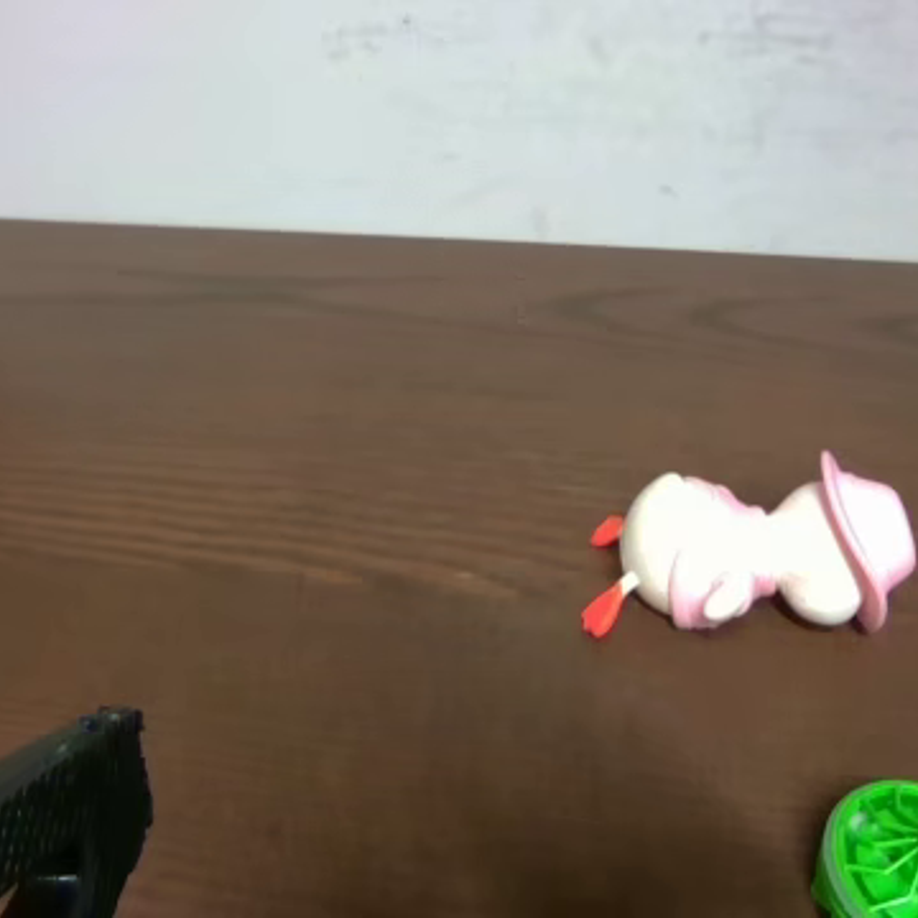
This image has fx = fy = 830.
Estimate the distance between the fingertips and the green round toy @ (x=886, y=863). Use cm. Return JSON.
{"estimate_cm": 17.3}

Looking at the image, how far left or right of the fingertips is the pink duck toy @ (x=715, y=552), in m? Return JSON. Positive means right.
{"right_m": 0.066}

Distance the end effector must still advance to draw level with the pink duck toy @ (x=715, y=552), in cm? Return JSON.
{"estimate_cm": 18.3}

